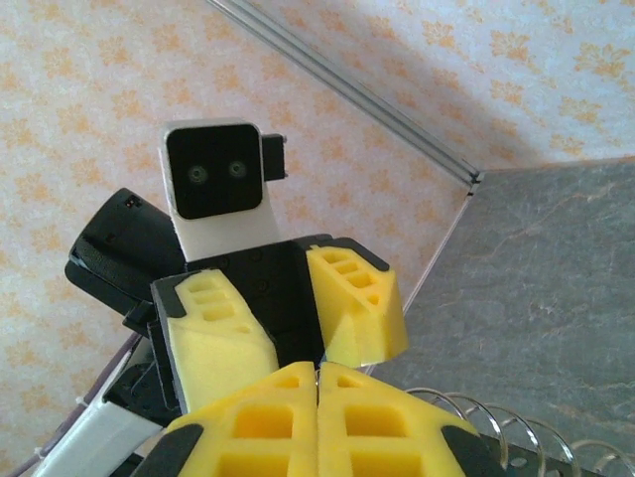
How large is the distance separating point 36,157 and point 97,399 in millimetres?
584

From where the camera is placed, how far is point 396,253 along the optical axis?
84.9 centimetres

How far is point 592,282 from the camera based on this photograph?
1.478 feet

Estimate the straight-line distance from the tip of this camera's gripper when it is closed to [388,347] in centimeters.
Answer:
4.1

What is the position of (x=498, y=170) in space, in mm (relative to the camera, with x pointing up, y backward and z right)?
(128, -765, 351)

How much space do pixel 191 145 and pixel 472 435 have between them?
0.151 meters

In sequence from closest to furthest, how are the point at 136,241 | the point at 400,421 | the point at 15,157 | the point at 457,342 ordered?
the point at 400,421
the point at 136,241
the point at 457,342
the point at 15,157

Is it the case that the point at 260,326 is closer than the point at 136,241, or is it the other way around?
the point at 260,326

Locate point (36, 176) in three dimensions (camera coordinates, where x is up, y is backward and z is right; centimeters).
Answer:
(10.5, -68.6, -51.0)

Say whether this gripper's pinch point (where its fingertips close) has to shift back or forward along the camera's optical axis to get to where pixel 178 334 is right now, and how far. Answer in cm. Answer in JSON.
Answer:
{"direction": "forward", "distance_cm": 2.6}

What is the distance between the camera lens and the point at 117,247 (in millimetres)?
226

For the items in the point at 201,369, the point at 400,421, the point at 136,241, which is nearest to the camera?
the point at 400,421

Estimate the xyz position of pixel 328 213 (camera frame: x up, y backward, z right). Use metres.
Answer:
(0.046, -0.806, 0.015)

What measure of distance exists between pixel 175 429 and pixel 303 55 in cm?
76.9

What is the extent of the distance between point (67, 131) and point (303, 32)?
1.499 ft

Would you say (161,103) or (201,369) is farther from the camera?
(161,103)

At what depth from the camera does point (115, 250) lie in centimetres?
22.6

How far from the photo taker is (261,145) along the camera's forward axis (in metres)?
0.182

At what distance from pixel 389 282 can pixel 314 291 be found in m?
0.041

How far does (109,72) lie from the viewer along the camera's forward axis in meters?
0.689

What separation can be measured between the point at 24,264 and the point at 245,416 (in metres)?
0.821

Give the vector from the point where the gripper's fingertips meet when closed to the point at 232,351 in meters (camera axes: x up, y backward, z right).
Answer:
(0.001, -0.021, -0.027)

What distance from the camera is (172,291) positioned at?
14.2cm

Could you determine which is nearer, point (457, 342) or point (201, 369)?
point (201, 369)

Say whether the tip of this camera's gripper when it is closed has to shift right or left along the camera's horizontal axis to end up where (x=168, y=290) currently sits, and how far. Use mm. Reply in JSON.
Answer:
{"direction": "left", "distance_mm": 57}

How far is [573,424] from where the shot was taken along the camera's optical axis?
38.8cm

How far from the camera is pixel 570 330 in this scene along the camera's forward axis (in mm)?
445
